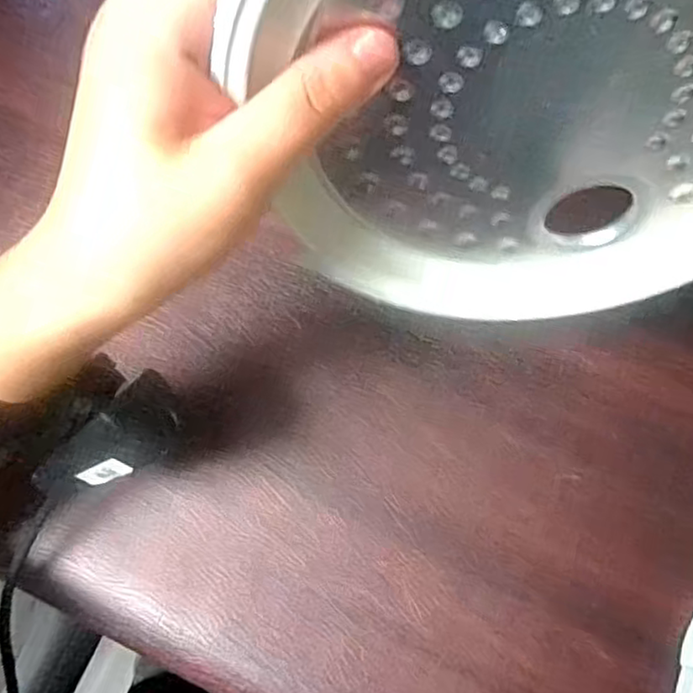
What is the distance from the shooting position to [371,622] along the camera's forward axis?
1.090ft

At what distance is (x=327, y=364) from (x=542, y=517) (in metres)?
0.14

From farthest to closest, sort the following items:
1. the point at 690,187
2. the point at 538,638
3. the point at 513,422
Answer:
1. the point at 513,422
2. the point at 538,638
3. the point at 690,187

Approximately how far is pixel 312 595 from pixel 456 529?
0.08m

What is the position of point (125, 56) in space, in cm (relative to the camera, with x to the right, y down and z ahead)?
(-5.5, -7.3, 17.3)

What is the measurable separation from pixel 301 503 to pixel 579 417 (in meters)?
0.16

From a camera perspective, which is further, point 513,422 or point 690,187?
point 513,422

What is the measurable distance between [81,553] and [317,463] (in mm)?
130

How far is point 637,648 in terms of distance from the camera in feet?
1.08

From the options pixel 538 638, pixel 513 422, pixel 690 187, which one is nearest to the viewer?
pixel 690 187

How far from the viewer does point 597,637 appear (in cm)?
32.7

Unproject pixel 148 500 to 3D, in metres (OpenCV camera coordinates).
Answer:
(-0.105, 0.083, 0.356)

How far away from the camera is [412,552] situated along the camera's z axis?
0.34m

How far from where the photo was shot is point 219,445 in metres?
0.36

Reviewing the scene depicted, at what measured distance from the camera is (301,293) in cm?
38.7

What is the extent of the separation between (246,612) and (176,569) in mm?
43

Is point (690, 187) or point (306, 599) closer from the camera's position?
point (690, 187)

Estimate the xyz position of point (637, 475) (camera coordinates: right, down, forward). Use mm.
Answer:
(164, 74, 356)

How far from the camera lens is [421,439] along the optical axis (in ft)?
1.18

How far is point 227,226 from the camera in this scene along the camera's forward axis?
18.9 centimetres

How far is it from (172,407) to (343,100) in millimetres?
232

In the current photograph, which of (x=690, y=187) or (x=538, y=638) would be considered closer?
(x=690, y=187)

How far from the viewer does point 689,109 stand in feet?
0.66
